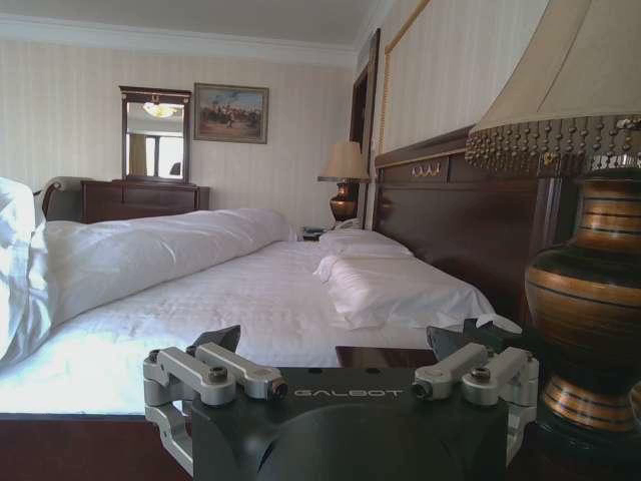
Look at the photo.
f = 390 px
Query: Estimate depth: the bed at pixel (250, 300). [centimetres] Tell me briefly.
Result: Maybe 125 cm.
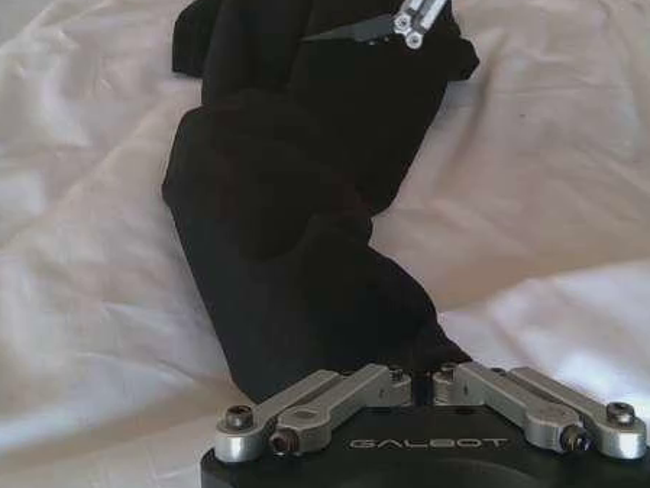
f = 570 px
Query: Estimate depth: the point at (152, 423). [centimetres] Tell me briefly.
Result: Maybe 22 cm.
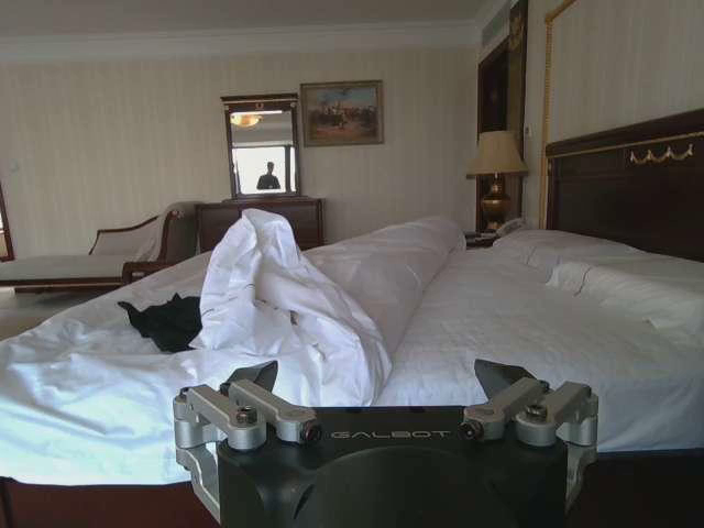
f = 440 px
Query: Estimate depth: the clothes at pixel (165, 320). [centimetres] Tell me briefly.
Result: Maybe 117 cm.
